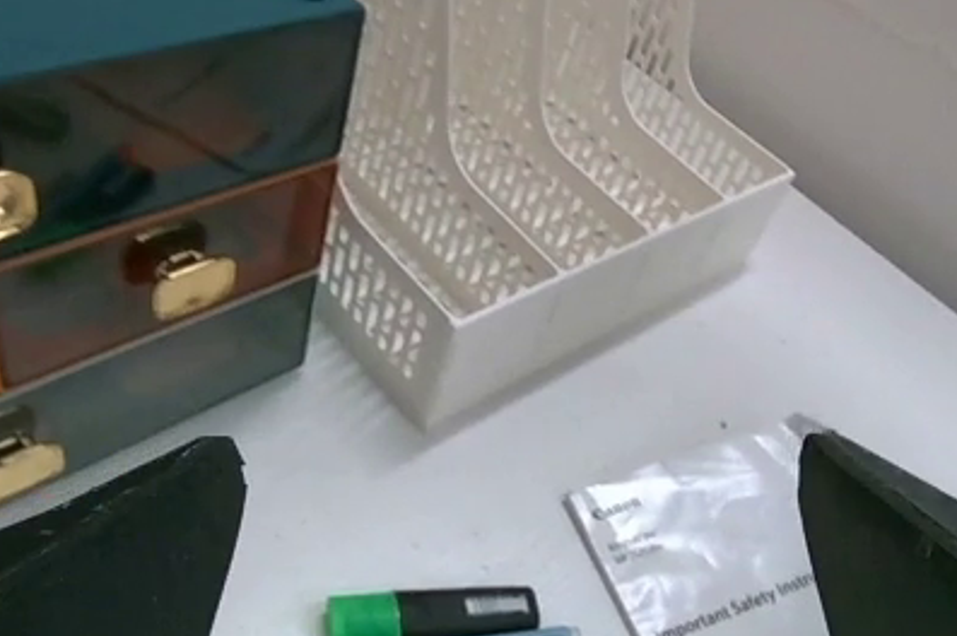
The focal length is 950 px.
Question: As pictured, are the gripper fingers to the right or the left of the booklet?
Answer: left

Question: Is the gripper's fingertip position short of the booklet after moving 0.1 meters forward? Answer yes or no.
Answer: yes

